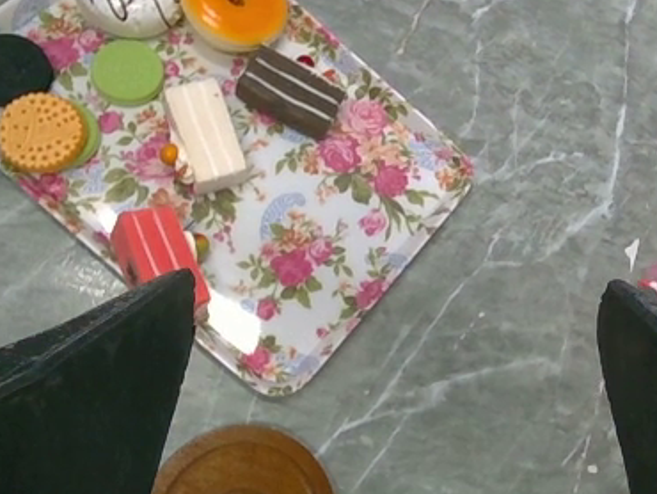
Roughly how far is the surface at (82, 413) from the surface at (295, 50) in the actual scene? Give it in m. ~0.42 m
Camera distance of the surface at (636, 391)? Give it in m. ~0.12 m
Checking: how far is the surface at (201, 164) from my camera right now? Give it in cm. ~43 cm
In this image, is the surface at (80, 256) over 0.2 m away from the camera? yes
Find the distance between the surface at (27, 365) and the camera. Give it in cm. ~10 cm
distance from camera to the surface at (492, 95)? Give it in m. ~0.52 m
